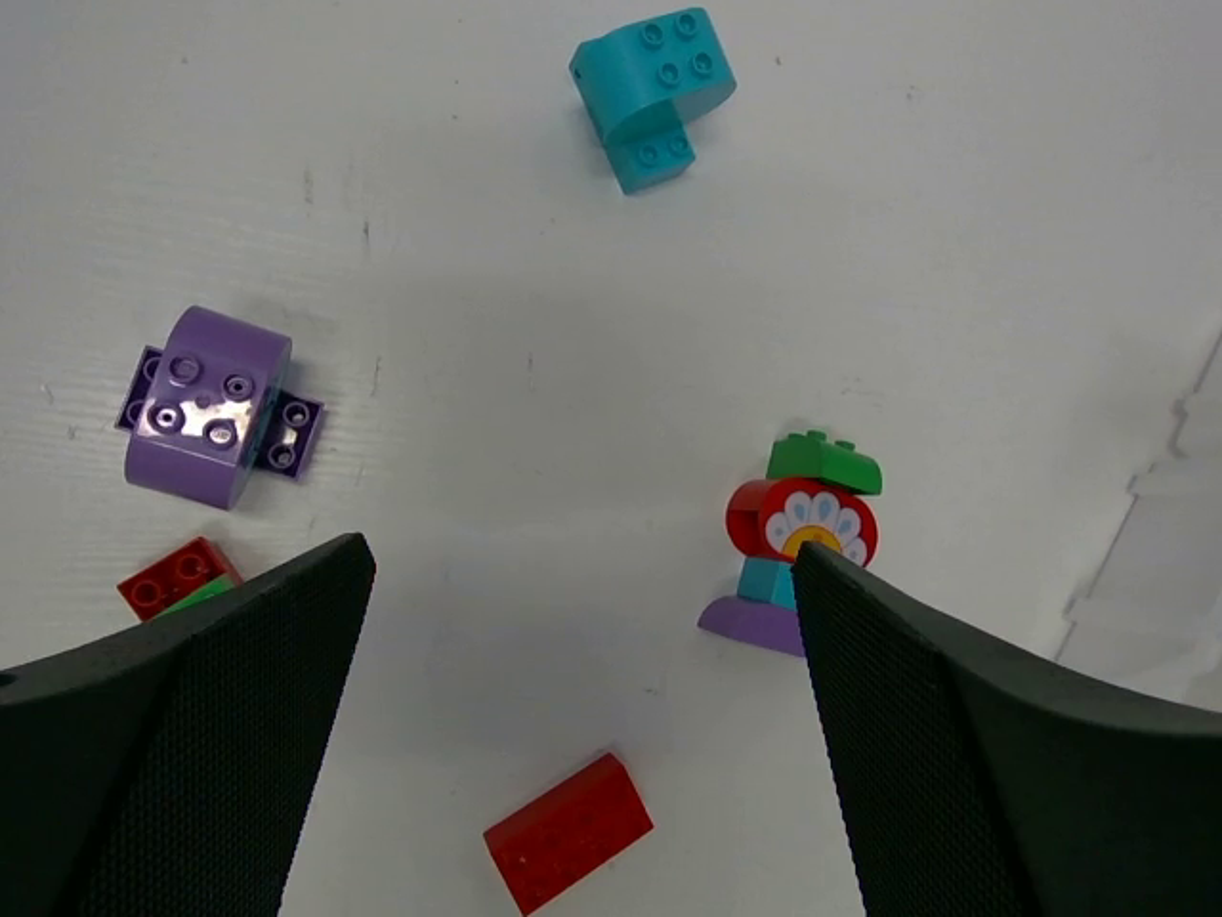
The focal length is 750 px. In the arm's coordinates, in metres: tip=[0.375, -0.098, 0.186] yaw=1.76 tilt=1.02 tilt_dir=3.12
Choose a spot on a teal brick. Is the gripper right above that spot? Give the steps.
Teal brick: pixel (653, 98)
Spot straight below the gripper: (462, 544)
Offset right in the picture ≈ 0.060 m
Offset up in the picture ≈ 0.174 m
Picture right, in the arm's axes = (cos(yaw), sin(yaw)) = (cos(1.76), sin(1.76)) = (-0.188, 0.982)
Picture up, in the arm's axes = (-sin(yaw), cos(yaw)) = (-0.982, -0.188)
Move = offset right × picture right + offset up × picture up = 0.060 × (-0.188, 0.982) + 0.174 × (-0.982, -0.188) = (-0.182, 0.026) m
Goal = tip + move = (0.375, -0.098) + (-0.182, 0.026) = (0.193, -0.072) m
Length of the move = √((-0.182)² + 0.026²) = 0.184 m
Lined up (within 0.02 m)? 0.184 ≥ 0.02, so no
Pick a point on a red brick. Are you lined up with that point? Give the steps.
Red brick: pixel (568, 831)
Spot straight below the gripper: (462, 544)
Offset right in the picture ≈ 0.044 m
Offset up in the picture ≈ -0.116 m
Picture right, in the arm's axes = (cos(yaw), sin(yaw)) = (cos(1.76), sin(1.76)) = (-0.188, 0.982)
Picture up, in the arm's axes = (-sin(yaw), cos(yaw)) = (-0.982, -0.188)
Move = offset right × picture right + offset up × picture up = 0.044 × (-0.188, 0.982) + (-0.116) × (-0.982, -0.188) = (0.106, 0.065) m
Goal = tip + move = (0.375, -0.098) + (0.106, 0.065) = (0.481, -0.033) m
Length of the move = √(0.106² + 0.065²) = 0.124 m
Lined up (within 0.02 m)? 0.124 ≥ 0.02, so no
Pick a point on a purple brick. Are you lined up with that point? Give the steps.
Purple brick: pixel (207, 405)
Spot straight below the gripper: (462, 544)
Offset right in the picture ≈ -0.089 m
Offset up in the picture ≈ 0.044 m
Picture right, in the arm's axes = (cos(yaw), sin(yaw)) = (cos(1.76), sin(1.76)) = (-0.188, 0.982)
Picture up, in the arm's axes = (-sin(yaw), cos(yaw)) = (-0.982, -0.188)
Move = offset right × picture right + offset up × picture up = -0.089 × (-0.188, 0.982) + 0.044 × (-0.982, -0.188) = (-0.026, -0.096) m
Goal = tip + move = (0.375, -0.098) + (-0.026, -0.096) = (0.349, -0.194) m
Length of the move = √((-0.026)² + (-0.096)²) = 0.099 m
Lined up (within 0.02 m)? 0.099 ≥ 0.02, so no
